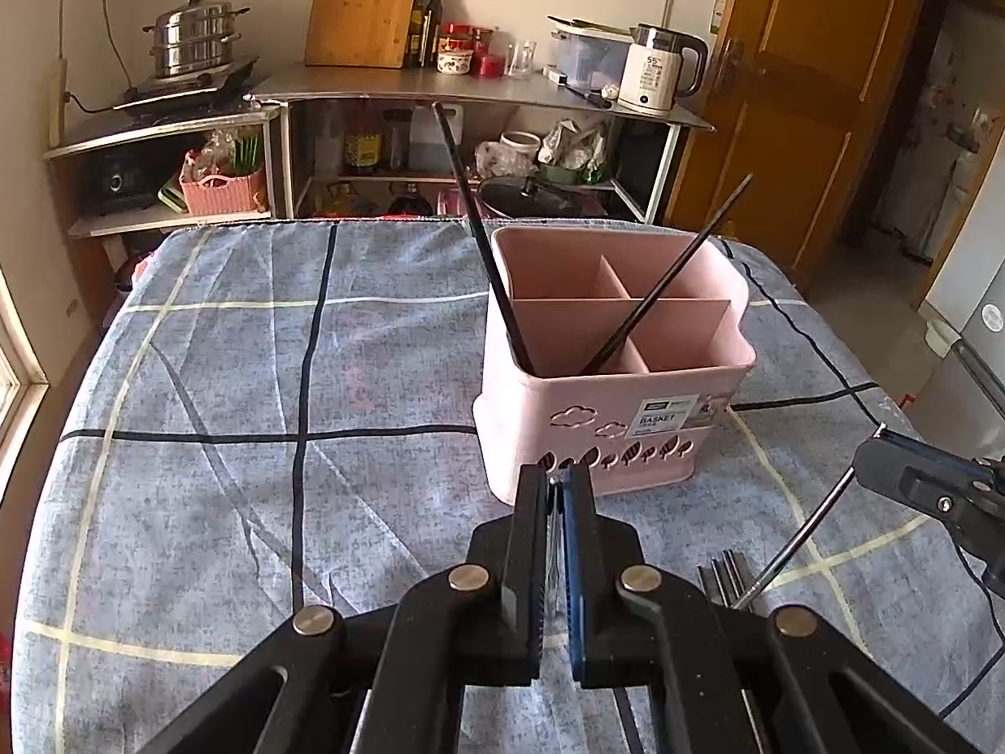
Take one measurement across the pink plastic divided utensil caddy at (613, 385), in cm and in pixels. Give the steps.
Real size ≈ 16.9 cm
Edges: (607, 492), (623, 231)
Size in the image = √((623 − 607)² + (492 − 231)²) = 261 px
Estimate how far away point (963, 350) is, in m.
0.802
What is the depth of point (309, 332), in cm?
38.1
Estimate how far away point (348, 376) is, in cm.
34.8
